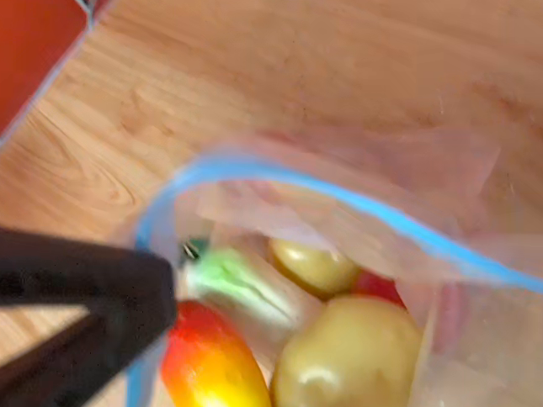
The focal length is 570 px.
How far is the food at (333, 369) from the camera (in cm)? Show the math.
Actual size ≈ 6.4 cm
Edge pixels: (279, 357), (410, 386)
Size in the image = √((410 - 279)² + (386 - 357)²) = 134 px
Depth = focal length × actual size / size in the image = 570 × 6.4 / 134 = 27.2 cm
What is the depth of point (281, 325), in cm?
31.2
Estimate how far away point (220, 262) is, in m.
0.32
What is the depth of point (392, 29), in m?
0.45
